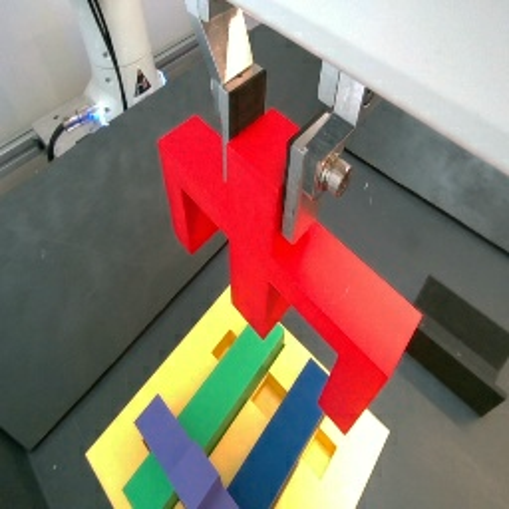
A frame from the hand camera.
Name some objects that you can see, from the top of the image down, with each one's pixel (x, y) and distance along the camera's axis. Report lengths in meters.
- black block: [456, 342], 0.431 m
- green block: [217, 402], 0.322 m
- blue block: [271, 462], 0.293 m
- yellow board: [335, 468], 0.316 m
- purple block: [191, 474], 0.248 m

